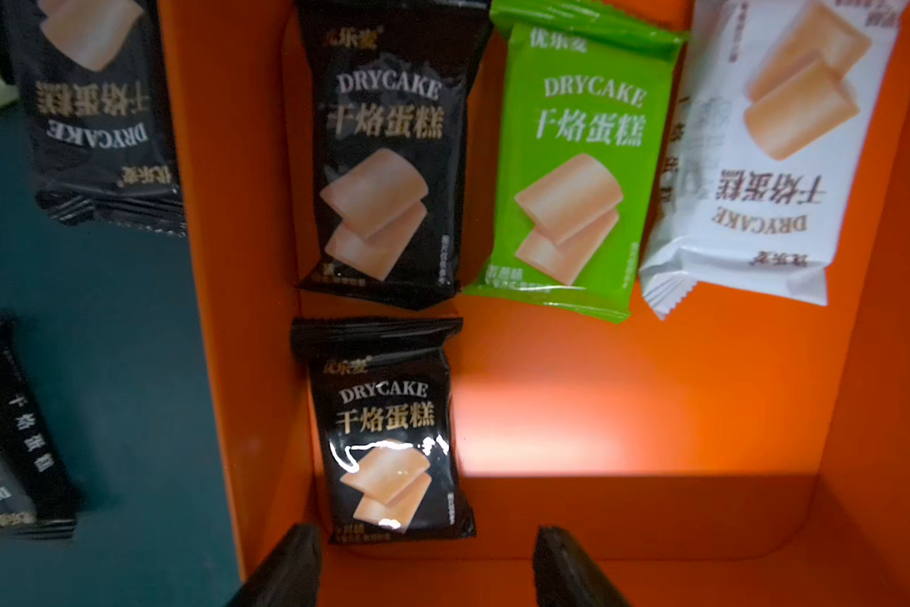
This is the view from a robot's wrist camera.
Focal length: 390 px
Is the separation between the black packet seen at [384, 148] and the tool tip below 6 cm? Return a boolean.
False

